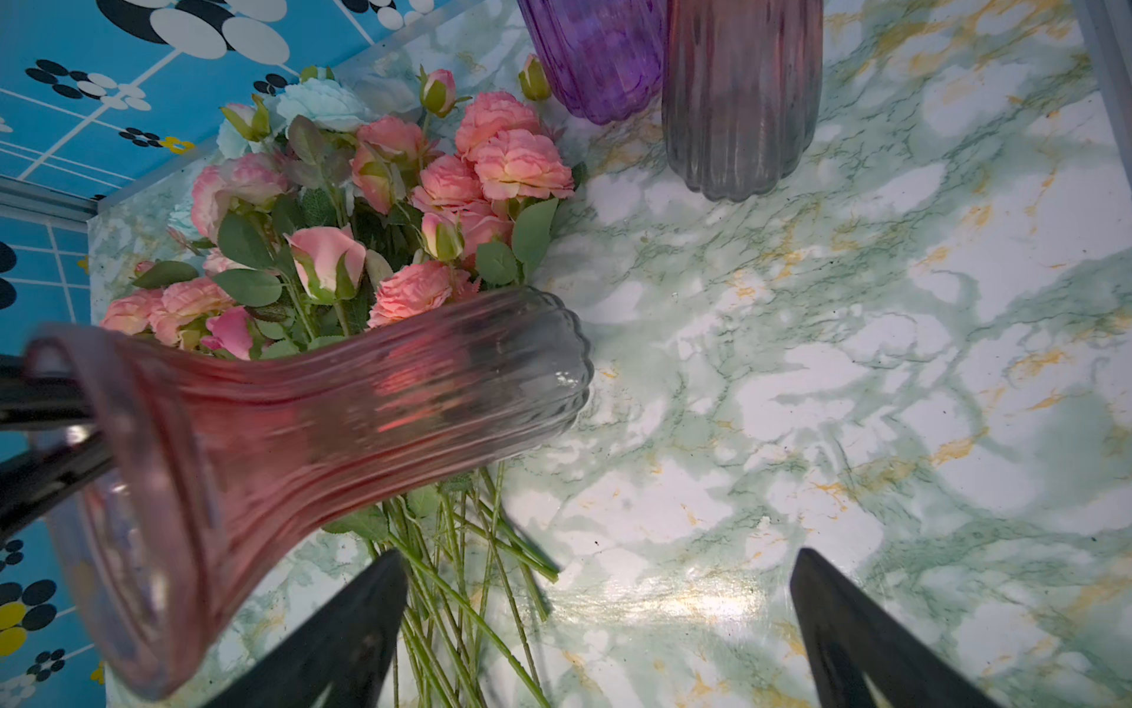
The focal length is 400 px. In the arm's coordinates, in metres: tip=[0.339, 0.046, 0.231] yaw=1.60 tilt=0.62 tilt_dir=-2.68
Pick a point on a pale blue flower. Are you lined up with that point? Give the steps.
Pale blue flower: at (317, 102)
Going straight down, the gripper lands at: (671, 444)
Offset right in the picture ≈ -0.250 m
Offset up in the picture ≈ 0.238 m
Picture right, in the arm's axes = (cos(yaw), sin(yaw)) = (cos(1.60), sin(1.60)) = (-0.029, 1.000)
Picture up, in the arm's axes = (-sin(yaw), cos(yaw)) = (-1.000, -0.029)
Move = offset right × picture right + offset up × picture up = -0.250 × (-0.029, 1.000) + 0.238 × (-1.000, -0.029) = (-0.231, -0.257) m
New position = tip + move = (0.339, 0.046) + (-0.231, -0.257) = (0.108, -0.211) m
Distance to move = √((-0.231)² + (-0.257)²) = 0.346 m
Lined up (within 0.02 m)? 0.346 ≥ 0.02, so no
